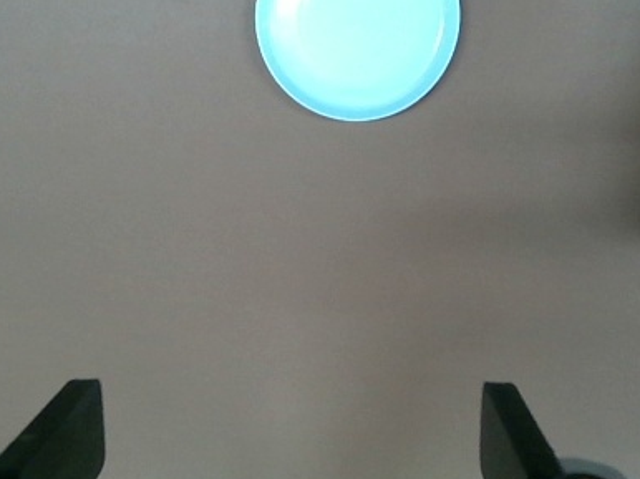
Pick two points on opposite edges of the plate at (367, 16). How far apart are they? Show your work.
True span ~ 18.4 cm
Endpoints: (256, 16), (458, 16)
Span in pixels = 458 - 256 = 202 px
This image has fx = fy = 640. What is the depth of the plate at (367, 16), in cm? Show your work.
Depth = focal length * true span / span in pixels = 640 * 18.4 / 202 = 58.3 cm
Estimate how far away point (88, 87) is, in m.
0.625
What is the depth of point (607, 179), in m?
0.618
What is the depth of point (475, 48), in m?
0.599
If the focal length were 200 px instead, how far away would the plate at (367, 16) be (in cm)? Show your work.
Depth = focal length * true span / span in pixels = 200 * 18.4 / 202 = 18.2 cm
